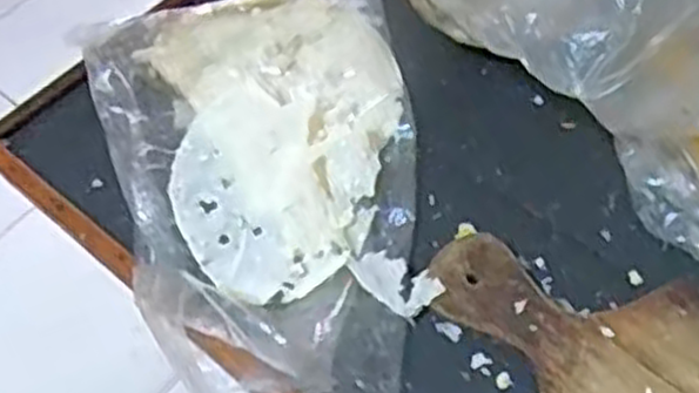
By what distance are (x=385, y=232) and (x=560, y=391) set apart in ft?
0.495

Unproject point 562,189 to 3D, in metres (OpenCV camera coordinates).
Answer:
(0.143, -0.005, 0.594)

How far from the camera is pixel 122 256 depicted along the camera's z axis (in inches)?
24.00

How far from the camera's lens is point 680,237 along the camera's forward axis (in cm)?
54.6

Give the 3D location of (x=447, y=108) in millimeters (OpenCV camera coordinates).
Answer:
(70, -63, 633)

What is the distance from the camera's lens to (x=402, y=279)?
1.868 feet

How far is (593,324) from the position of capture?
53.6 centimetres

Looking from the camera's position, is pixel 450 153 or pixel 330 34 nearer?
pixel 450 153

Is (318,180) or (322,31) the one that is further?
(322,31)

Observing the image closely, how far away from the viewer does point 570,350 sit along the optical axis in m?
0.530

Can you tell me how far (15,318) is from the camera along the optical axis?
1.384m

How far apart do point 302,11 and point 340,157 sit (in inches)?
6.08

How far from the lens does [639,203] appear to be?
563 mm

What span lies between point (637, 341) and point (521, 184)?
0.440ft

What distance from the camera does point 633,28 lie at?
465 millimetres

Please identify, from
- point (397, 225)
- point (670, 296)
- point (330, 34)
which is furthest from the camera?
point (330, 34)

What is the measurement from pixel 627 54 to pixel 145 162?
1.038 ft

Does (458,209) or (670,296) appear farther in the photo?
(458,209)

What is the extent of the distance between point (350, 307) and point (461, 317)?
0.068m

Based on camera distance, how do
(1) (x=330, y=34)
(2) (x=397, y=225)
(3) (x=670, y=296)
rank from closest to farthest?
(3) (x=670, y=296), (2) (x=397, y=225), (1) (x=330, y=34)

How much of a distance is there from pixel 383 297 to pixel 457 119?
0.472ft

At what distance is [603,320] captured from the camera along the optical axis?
0.535 meters

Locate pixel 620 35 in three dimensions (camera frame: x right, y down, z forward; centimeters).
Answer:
(14.6, -8.7, 47.0)
